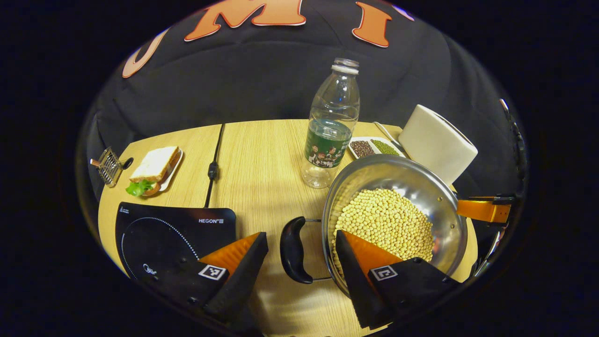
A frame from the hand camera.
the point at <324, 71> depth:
33.8 centimetres
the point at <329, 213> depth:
14.8 centimetres
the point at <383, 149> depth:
37.2 centimetres
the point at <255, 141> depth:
35.8 centimetres
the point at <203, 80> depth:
29.1 centimetres
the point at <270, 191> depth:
26.0 centimetres
